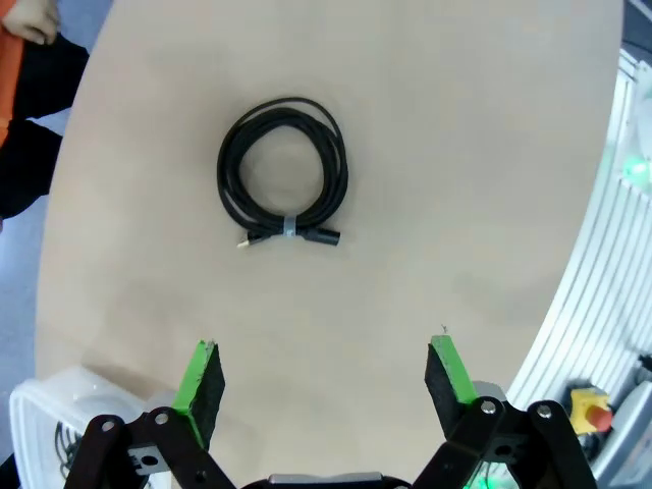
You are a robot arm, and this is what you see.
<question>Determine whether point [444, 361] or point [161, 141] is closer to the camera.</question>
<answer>point [444, 361]</answer>
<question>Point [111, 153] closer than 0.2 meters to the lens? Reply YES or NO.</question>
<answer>NO</answer>
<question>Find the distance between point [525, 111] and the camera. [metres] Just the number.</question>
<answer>0.330</answer>
